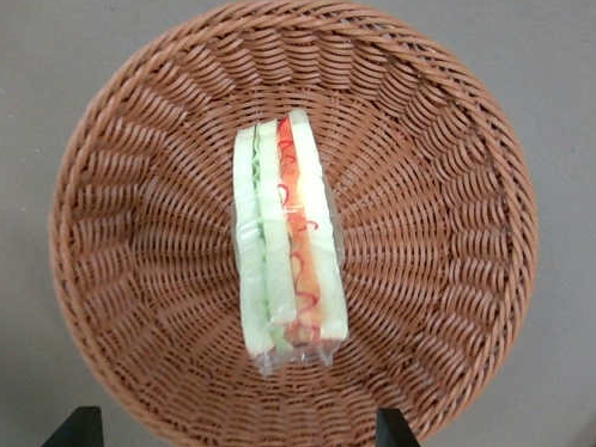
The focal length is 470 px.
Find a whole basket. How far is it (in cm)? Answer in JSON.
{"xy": [143, 368], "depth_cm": 31.8}
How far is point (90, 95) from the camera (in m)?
0.316
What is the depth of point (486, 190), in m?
0.271
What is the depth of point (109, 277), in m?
0.313
